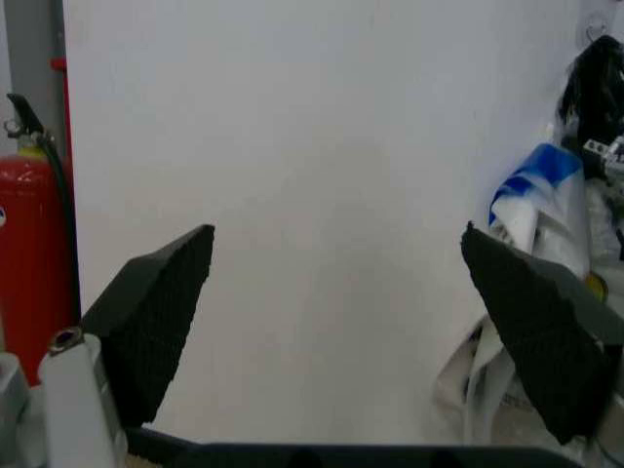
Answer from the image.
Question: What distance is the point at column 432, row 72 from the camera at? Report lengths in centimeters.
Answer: Looks like 45.1 centimeters.

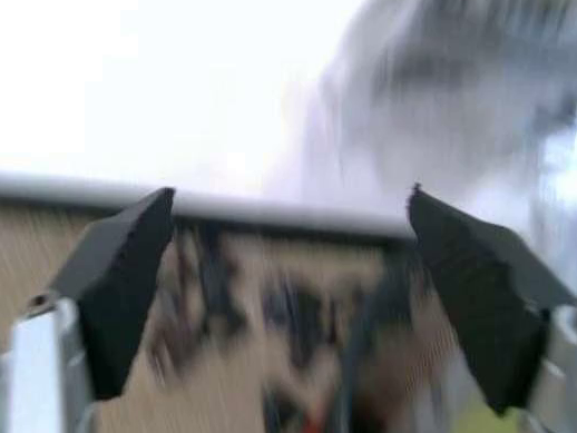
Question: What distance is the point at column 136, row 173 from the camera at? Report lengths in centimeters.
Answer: Looks like 43.8 centimeters.

